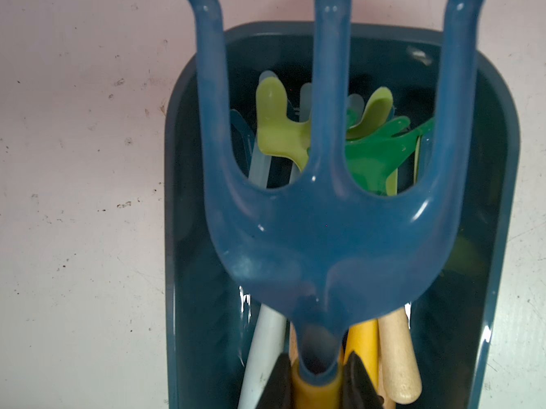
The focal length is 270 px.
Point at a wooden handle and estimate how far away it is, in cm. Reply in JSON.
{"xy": [400, 366], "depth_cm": 15.7}
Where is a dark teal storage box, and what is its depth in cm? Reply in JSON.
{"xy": [394, 55], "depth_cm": 12.7}
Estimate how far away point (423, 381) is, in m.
0.172
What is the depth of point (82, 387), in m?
0.236
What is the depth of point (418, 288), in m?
0.087
